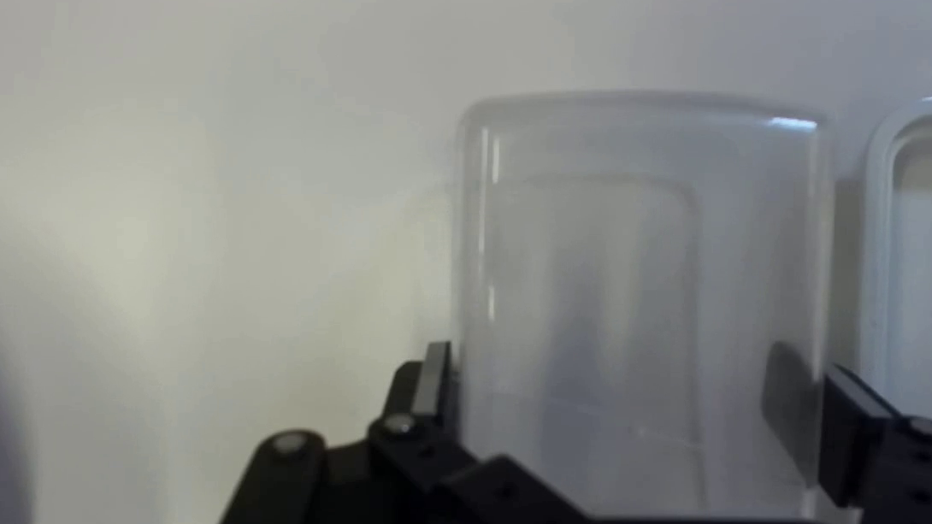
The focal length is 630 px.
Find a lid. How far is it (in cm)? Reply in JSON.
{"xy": [646, 216], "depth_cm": 20.3}
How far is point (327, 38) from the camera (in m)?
0.210
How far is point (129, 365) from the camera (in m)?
0.222
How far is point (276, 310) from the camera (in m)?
0.215
